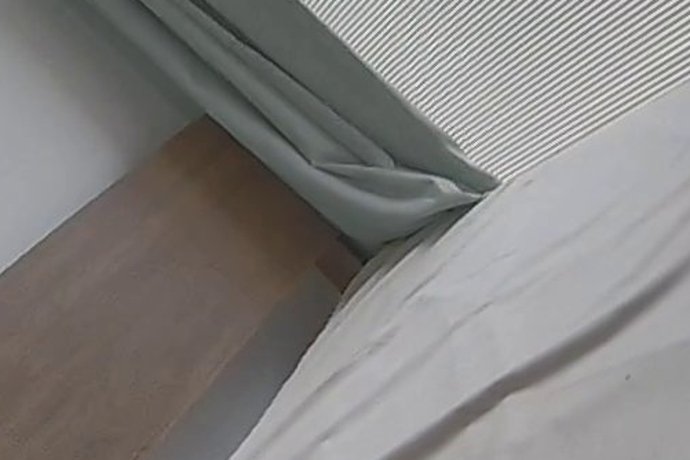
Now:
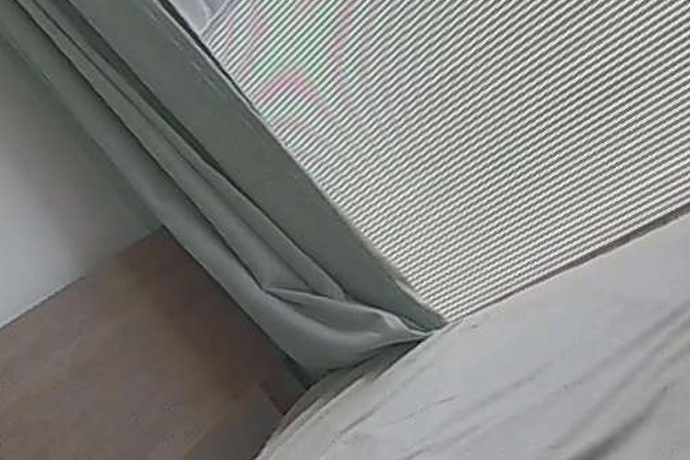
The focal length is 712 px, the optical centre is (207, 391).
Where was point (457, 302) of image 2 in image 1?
[510, 162]
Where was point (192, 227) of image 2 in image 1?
[233, 111]
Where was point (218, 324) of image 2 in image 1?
[269, 207]
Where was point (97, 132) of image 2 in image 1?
[127, 27]
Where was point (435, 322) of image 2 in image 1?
[490, 183]
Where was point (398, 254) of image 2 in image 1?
[447, 120]
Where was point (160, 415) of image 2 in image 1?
[221, 301]
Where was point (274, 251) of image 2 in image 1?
[320, 126]
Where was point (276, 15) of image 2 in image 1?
out of view
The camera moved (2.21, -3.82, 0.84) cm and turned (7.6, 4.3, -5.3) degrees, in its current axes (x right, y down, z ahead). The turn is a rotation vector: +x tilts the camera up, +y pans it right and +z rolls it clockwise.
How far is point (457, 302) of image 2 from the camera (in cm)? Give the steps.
Same point in image 1: (510, 162)
Lens distortion: too large to triangulate
Depth by eye ≈ 129.4 cm
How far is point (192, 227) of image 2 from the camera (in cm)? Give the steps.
Same point in image 1: (233, 111)
Lens distortion: too large to triangulate
Depth by eye ≈ 138.9 cm
